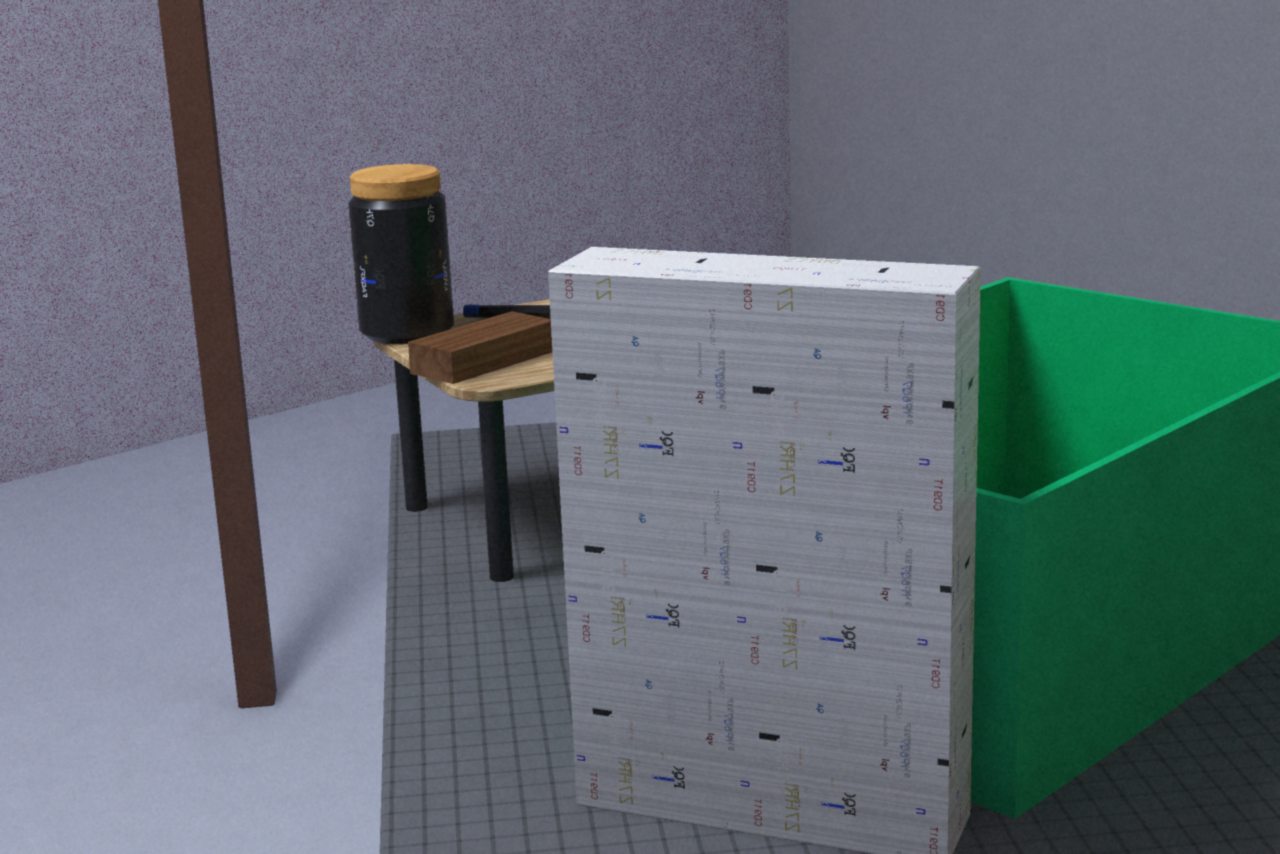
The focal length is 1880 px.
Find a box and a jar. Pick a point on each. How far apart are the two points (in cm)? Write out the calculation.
Box: at (770, 541), depth ≈ 89.5 cm
Jar: at (400, 253), depth ≈ 131.2 cm
Difference in the image plane ≈ 28.8 cm
Depth difference = 131.2 - 89.5 = 41.7 cm
Straight-line distance = sqrt(difference in the image plane^2 + depth difference^2) = sqrt(28.8^2 + 41.7^2) = 50.7 cm
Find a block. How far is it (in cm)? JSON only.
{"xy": [480, 347], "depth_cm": 125.1}
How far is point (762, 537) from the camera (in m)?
0.896
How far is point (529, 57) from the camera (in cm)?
441.9
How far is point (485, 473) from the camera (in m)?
1.254
